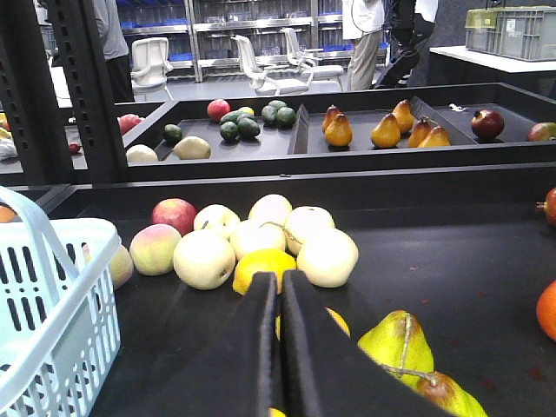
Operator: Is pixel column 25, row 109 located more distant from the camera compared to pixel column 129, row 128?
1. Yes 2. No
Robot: 2
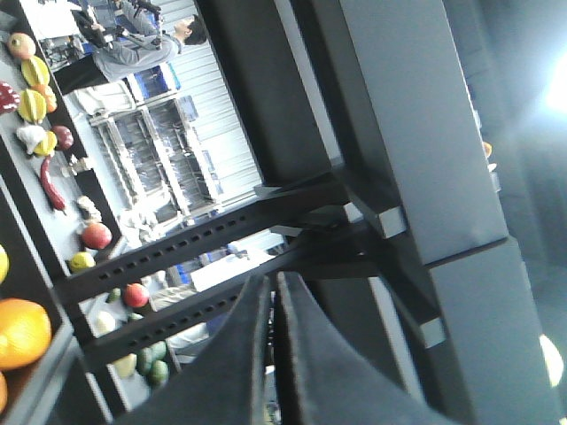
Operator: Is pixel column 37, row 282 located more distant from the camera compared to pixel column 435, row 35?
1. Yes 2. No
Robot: 1
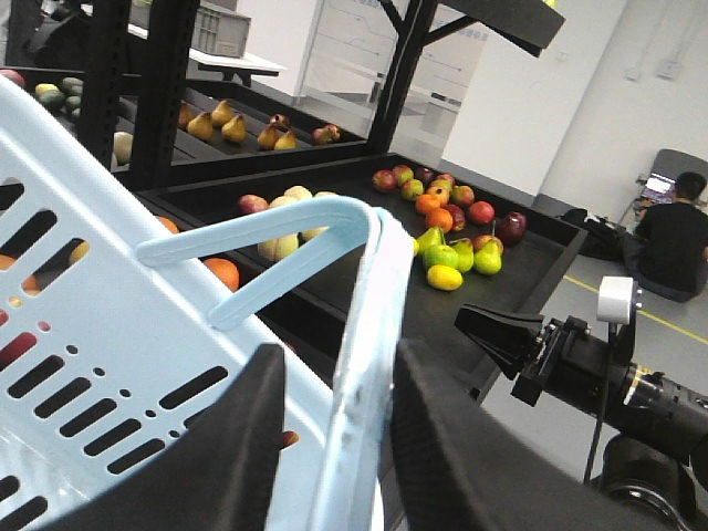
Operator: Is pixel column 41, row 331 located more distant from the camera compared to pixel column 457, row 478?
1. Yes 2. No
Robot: 1
